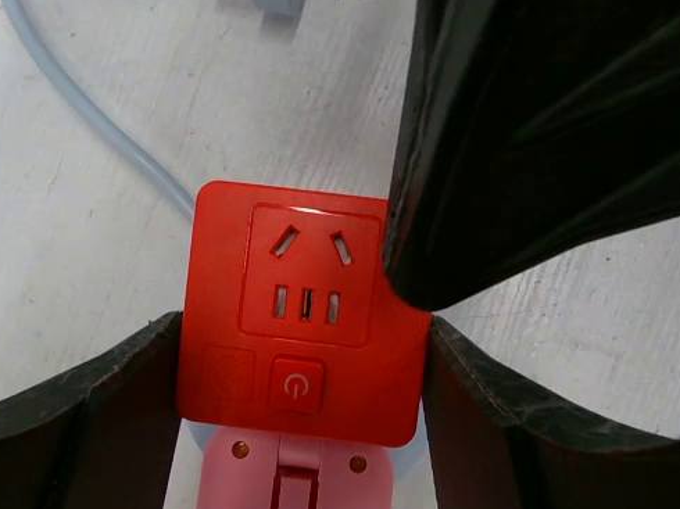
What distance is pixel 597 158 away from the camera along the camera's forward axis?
75mm

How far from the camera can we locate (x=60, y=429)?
0.250 ft

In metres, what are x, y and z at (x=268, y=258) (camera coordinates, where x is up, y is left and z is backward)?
(-0.001, 0.017, -0.130)

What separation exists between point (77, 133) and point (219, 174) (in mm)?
65

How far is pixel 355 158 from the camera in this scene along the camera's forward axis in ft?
0.755

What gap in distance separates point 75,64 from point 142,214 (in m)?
0.072

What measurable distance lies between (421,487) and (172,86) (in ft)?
0.653

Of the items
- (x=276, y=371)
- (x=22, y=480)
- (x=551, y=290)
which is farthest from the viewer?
(x=551, y=290)

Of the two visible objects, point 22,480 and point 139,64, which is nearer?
point 22,480

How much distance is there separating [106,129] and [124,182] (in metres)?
0.024

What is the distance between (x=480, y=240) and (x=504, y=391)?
2.6 cm

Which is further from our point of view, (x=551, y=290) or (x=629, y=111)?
(x=551, y=290)

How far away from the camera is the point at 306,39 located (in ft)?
0.763

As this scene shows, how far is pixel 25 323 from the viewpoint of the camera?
0.228 metres

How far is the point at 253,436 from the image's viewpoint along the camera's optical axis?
0.182 m

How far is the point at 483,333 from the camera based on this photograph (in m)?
0.227

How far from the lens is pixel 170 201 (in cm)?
23.0

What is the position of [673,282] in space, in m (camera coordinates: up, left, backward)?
(-0.012, -0.138, -0.227)

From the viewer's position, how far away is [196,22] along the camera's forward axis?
0.233 m

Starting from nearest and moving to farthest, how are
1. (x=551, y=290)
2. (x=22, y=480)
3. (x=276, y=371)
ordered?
1. (x=22, y=480)
2. (x=276, y=371)
3. (x=551, y=290)

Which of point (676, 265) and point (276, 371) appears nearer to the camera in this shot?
point (276, 371)

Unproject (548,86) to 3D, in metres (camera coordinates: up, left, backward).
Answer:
(0.020, -0.025, -0.066)

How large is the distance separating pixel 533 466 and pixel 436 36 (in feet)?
0.183
